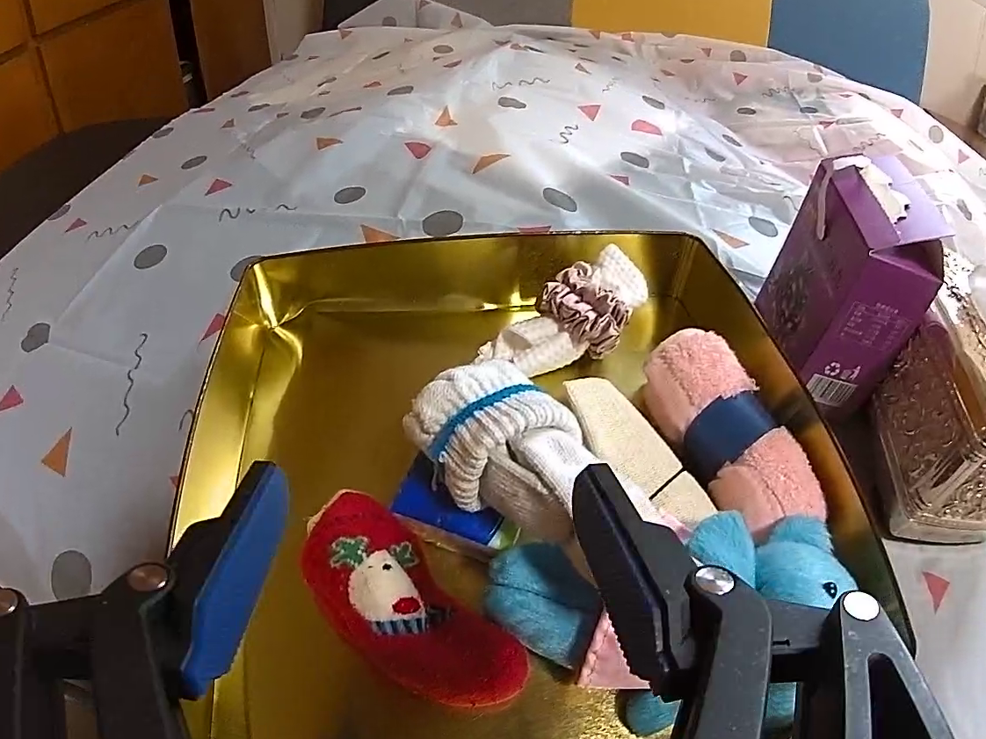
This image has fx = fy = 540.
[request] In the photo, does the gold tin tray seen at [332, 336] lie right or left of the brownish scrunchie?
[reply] left
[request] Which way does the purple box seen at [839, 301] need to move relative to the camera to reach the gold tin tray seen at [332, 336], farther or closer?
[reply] farther
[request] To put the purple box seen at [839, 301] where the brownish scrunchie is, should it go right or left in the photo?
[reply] left
